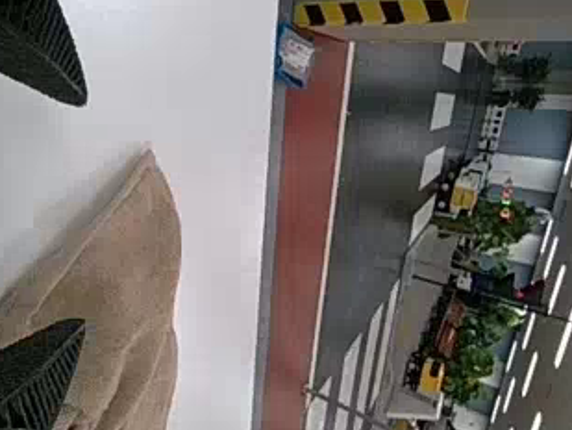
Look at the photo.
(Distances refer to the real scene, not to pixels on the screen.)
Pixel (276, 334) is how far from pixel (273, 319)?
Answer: I'd say 0.2 m.
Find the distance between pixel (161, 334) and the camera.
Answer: 0.3 m, roughly.
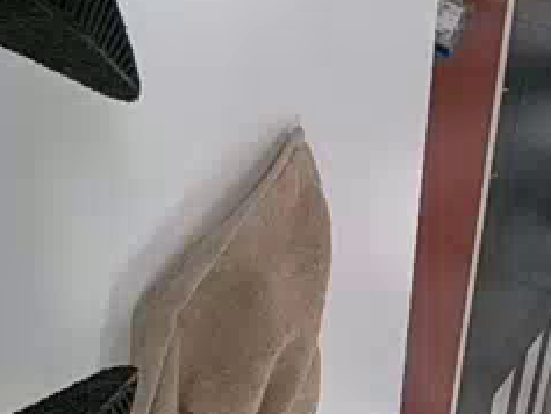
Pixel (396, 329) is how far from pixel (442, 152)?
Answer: I'd say 2.0 m.
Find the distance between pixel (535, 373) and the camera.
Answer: 5.3 m, roughly.
